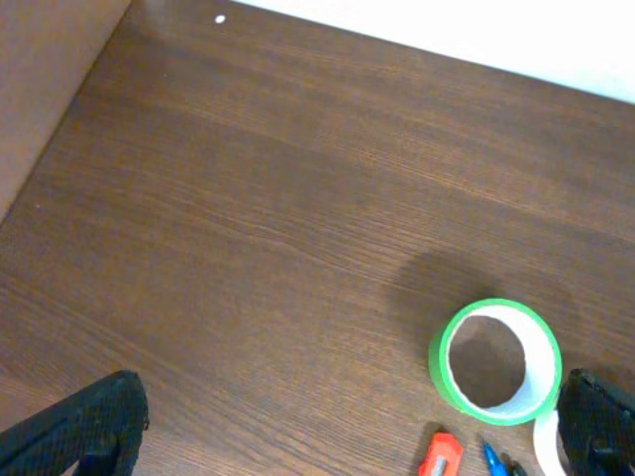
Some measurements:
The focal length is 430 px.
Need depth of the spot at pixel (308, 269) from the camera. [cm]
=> 38.9 centimetres
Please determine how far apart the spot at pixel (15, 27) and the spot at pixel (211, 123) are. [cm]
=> 17.5 centimetres
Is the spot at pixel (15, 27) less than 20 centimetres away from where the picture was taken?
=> no
